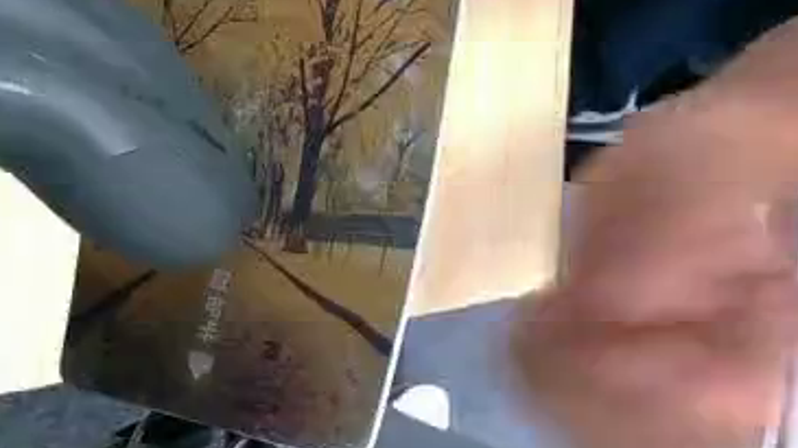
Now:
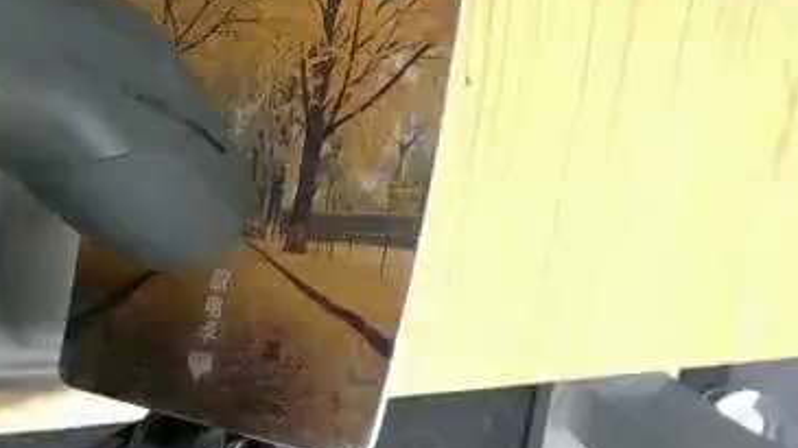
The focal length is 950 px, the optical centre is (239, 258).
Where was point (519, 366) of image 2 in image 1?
[30, 373]
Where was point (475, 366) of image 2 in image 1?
out of view
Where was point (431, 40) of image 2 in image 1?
moved
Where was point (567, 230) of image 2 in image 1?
[54, 263]
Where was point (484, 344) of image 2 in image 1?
out of view
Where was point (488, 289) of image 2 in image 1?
out of view
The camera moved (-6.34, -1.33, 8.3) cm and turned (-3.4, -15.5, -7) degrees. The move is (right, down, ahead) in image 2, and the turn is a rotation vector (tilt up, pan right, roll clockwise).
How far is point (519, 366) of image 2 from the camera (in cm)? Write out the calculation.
Same point in image 1: (30, 373)
Lens distortion: small
Corrected for the turn = (30, 373) rotated by (3.4, 15.5, 7) degrees = (282, 304)
Parallax in x = 282 - 519 = -237 px
Pixels from centre = 282 - 239 = 43 px
Depth = (focal length * move right - pixels from centre * move ahead) / parallax = (950 * (-6.34) - 43 * 8.3) / (-237) = (-6023 - 356.9) / (-237) = -6379.9 / (-237) = 26.9 cm
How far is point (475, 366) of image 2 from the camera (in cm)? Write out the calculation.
Same point in image 1: out of view, so can't triangulate
Depth by eye ~ 25.8 cm
